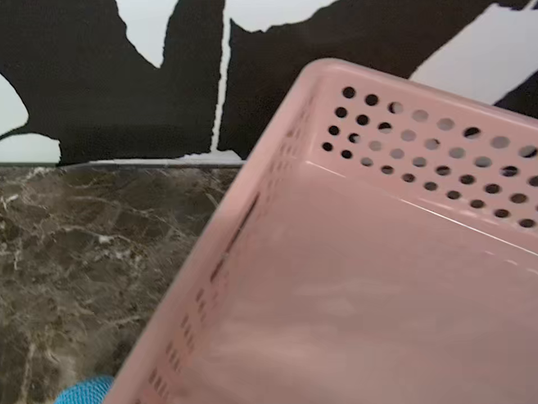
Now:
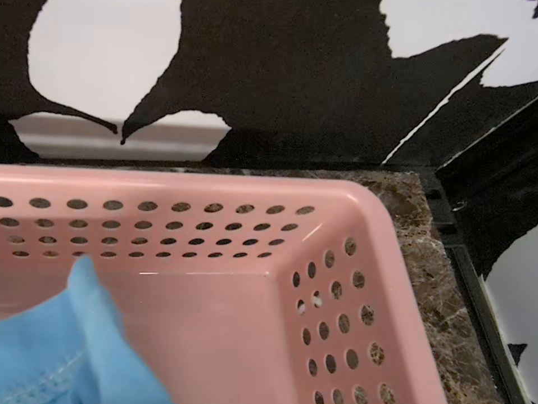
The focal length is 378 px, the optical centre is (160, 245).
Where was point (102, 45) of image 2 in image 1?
[474, 70]
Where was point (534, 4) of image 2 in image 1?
out of view
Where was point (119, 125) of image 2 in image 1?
hidden
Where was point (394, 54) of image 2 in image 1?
out of view
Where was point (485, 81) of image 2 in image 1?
out of view
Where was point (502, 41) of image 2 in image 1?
out of view
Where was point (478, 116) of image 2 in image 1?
out of view
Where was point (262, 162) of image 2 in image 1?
out of view
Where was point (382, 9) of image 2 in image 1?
out of view
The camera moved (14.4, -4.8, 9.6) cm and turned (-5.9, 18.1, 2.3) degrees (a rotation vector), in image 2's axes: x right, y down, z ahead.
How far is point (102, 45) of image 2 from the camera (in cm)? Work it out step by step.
Match in image 1: (474, 70)
Lens distortion: small, but non-square pixels can throw off triangulation
Depth ≈ 18.7 cm
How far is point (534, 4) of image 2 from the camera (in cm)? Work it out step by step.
Match in image 1: out of view, so can't triangulate
Depth ≈ 19.0 cm
